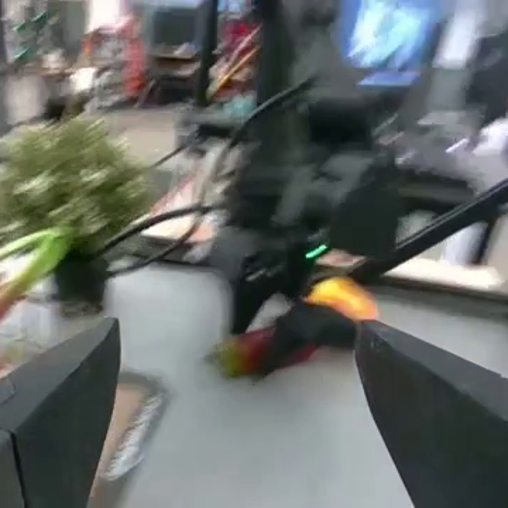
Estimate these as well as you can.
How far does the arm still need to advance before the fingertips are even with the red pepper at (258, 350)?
About 29 cm.
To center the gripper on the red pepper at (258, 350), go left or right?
I'm going with right.
